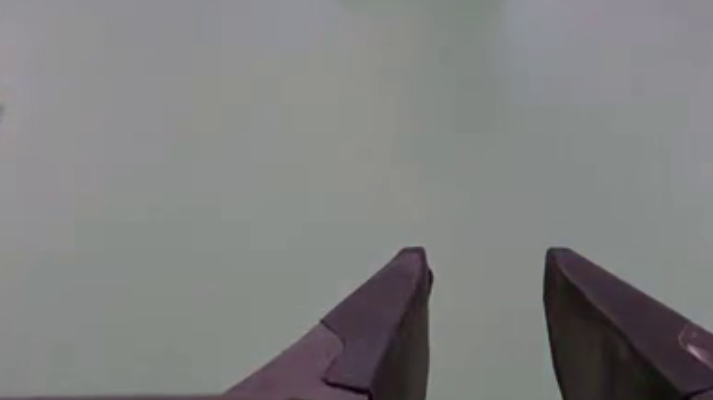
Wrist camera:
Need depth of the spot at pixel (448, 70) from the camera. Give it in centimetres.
34.1cm
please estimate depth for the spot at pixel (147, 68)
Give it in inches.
14.3in
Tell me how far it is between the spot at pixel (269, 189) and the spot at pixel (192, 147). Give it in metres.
0.054m
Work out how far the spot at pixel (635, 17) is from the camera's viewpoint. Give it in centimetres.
36.4cm
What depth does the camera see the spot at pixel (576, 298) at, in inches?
3.3in
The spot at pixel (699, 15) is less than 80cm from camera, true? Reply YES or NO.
YES
